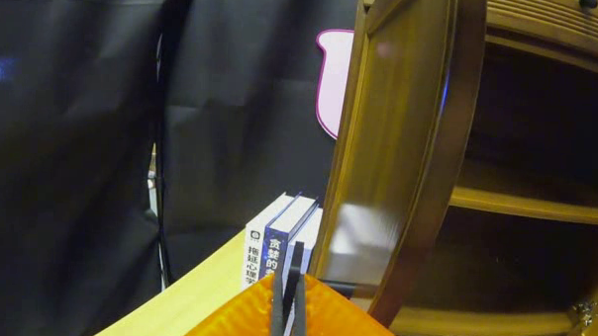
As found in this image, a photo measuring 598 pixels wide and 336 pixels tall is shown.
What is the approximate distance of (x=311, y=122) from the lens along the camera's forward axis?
71.3 cm

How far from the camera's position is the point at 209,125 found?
2.108 ft

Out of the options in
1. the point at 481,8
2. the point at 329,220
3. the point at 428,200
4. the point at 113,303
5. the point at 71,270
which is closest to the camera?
the point at 481,8

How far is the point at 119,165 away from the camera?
0.553 m

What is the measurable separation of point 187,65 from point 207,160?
0.238 meters

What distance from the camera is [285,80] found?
67.2cm

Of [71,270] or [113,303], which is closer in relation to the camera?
[71,270]

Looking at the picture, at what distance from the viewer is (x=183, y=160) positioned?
654 mm

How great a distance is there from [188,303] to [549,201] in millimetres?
655

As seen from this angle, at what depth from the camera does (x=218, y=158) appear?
689mm

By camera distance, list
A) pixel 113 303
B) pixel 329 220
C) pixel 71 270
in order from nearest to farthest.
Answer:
1. pixel 329 220
2. pixel 71 270
3. pixel 113 303

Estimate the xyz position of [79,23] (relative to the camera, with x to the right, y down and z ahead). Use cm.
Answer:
(-32.9, -23.3, 34.0)

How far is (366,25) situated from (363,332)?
319mm

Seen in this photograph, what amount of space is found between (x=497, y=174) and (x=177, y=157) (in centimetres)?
63.9

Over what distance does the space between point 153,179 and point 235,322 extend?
2.117 feet

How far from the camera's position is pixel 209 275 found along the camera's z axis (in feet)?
2.139

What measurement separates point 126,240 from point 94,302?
0.241 m

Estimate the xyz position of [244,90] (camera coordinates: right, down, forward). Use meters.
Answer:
(-0.116, -0.183, 0.637)

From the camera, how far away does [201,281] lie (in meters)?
0.626

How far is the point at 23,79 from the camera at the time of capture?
11.67 inches

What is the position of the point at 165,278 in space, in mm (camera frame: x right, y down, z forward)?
(-377, 373, 810)

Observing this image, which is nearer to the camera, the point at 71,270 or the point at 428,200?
the point at 428,200

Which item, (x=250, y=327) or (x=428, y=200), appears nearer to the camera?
(x=250, y=327)
